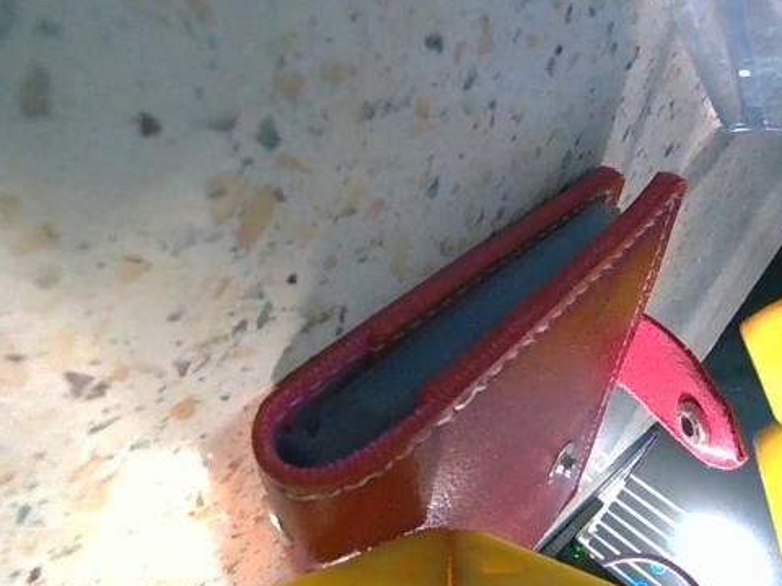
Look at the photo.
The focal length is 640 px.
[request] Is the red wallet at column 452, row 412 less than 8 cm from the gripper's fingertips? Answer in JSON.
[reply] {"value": true}
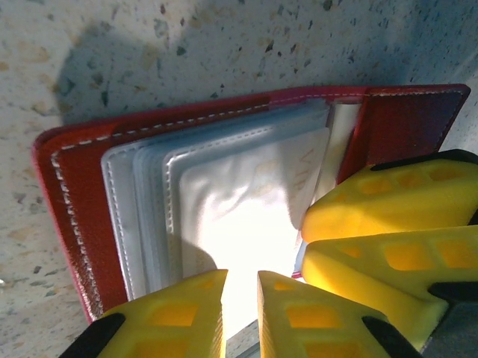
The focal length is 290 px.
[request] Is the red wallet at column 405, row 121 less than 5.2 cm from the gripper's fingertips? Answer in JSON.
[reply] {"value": false}
